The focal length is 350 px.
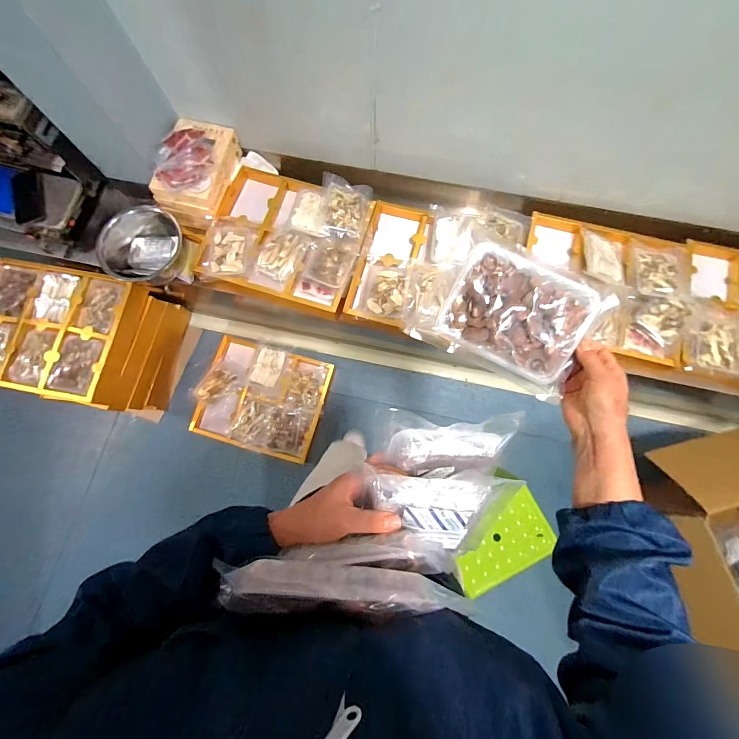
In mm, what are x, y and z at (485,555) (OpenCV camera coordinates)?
(327, 524, 978)

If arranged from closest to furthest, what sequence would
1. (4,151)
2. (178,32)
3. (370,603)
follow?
(370,603) < (178,32) < (4,151)

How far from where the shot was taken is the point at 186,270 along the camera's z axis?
1056 millimetres

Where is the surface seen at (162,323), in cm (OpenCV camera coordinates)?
(-70.3, -15.6, 118.0)

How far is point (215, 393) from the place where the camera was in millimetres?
1248

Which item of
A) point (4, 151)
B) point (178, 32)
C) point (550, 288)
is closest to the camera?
point (550, 288)

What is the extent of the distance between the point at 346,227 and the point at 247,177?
0.375 metres

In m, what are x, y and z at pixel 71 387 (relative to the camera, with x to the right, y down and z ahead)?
(-0.826, 0.049, 0.961)

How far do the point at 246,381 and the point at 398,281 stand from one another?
0.674 meters

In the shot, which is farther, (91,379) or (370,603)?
(91,379)

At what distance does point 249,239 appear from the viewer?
3.274ft

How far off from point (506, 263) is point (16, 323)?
1313mm

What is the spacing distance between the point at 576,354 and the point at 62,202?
1292mm

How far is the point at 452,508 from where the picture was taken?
32.7 centimetres

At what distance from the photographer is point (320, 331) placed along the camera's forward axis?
1363 millimetres

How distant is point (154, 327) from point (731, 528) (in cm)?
202.5

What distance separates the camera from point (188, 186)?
0.947 metres

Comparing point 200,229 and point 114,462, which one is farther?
point 114,462

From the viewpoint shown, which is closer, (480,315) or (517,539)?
(480,315)

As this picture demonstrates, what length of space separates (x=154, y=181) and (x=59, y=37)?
0.299 metres

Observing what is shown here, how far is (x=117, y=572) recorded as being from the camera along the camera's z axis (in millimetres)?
336

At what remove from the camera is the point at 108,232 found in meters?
0.973

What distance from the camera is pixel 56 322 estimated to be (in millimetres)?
1001
